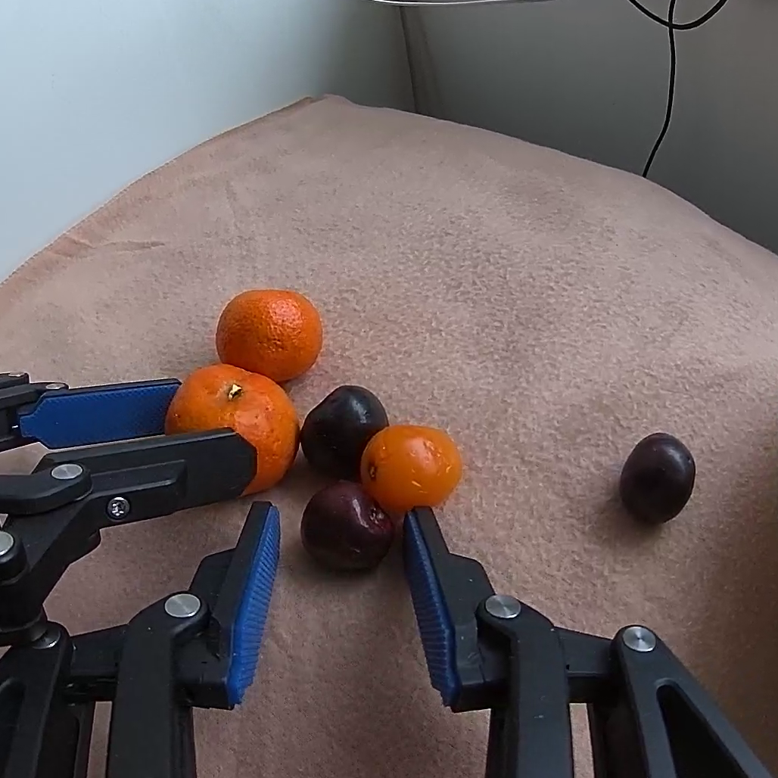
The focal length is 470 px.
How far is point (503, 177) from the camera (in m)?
0.220
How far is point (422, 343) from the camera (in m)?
0.165
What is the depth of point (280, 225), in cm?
22.8
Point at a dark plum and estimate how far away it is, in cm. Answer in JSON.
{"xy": [346, 526], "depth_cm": 11.2}
